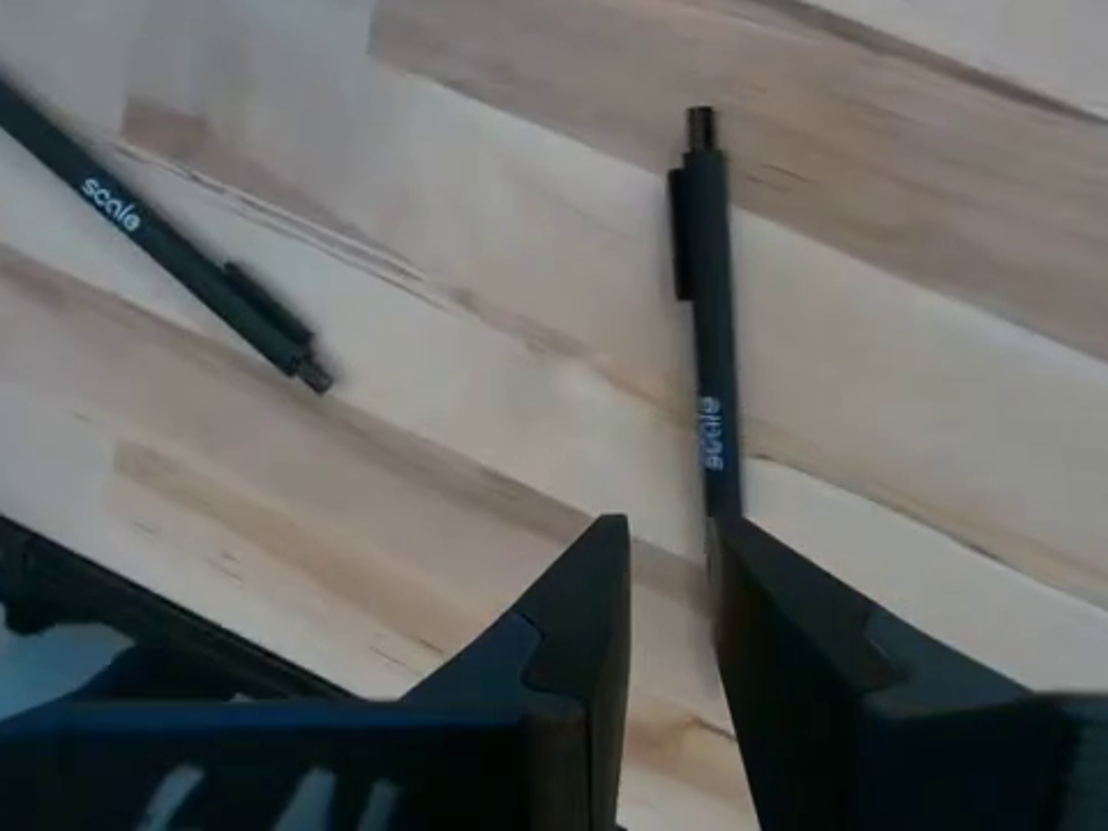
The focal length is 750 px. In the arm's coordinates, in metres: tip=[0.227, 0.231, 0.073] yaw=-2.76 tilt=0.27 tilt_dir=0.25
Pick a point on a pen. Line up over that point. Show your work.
Pen: at (707, 324)
Where the gripper would land: (736, 391)
Offset right in the picture ~ -0.008 m
Offset up in the picture ~ 0.017 m
Picture right, in the arm's axes = (cos(yaw), sin(yaw)) = (cos(-2.76), sin(-2.76)) = (-0.928, -0.372)
Picture up, in the arm's axes = (-sin(yaw), cos(yaw)) = (0.372, -0.928)
Move = offset right * picture right + offset up * picture up = -0.008 * (-0.928, -0.372) + 0.017 * (0.372, -0.928) = (0.014, -0.013) m
New position = tip + move = (0.227, 0.231) + (0.014, -0.013) = (0.241, 0.218) m
Length of the move = sqrt(0.014**2 + (-0.013)**2) = 0.019 m
Already lined up (within 0.02 m)? 0.019 < 0.02, so yes
